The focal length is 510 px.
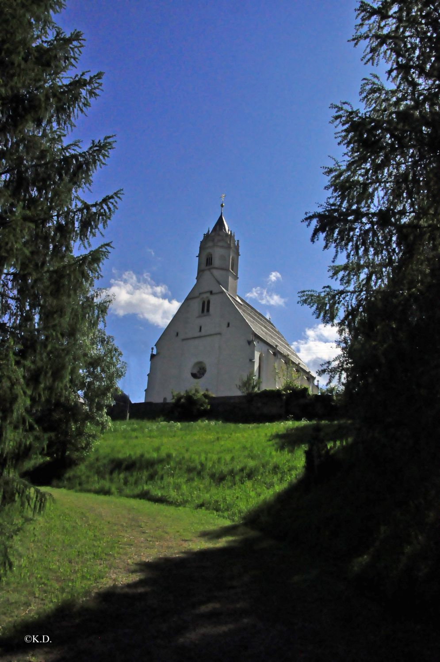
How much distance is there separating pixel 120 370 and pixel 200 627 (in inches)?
573

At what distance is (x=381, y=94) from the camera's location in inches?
338

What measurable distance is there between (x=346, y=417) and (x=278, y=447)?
917 centimetres

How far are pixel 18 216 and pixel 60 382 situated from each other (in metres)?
2.16

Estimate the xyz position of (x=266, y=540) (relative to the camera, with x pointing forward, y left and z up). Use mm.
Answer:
(9172, -837, -3741)

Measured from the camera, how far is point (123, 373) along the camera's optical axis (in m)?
19.5

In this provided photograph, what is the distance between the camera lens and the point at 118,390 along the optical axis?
1942 centimetres

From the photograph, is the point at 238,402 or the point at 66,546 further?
the point at 238,402

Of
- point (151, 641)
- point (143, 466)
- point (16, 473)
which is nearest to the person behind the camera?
point (151, 641)

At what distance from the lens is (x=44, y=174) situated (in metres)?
7.06

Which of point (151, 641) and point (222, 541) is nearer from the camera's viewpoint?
point (151, 641)

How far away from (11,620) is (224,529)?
5.29 m

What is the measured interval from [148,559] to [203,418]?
2046 centimetres

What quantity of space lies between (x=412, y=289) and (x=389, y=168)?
2.21m

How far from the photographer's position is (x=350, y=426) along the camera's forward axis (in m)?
7.07

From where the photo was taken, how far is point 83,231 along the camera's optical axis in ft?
23.9

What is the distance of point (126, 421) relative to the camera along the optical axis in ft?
93.4

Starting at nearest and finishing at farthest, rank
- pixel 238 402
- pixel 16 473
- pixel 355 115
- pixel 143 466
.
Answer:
pixel 16 473, pixel 355 115, pixel 143 466, pixel 238 402

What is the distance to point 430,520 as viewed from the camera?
21.7ft

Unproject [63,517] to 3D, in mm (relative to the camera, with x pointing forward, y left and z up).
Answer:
(10547, 3222, -3830)

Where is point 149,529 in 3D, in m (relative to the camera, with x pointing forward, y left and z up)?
(9.85, 1.35, -3.81)

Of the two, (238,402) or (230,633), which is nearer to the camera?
(230,633)

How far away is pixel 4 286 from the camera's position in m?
6.65
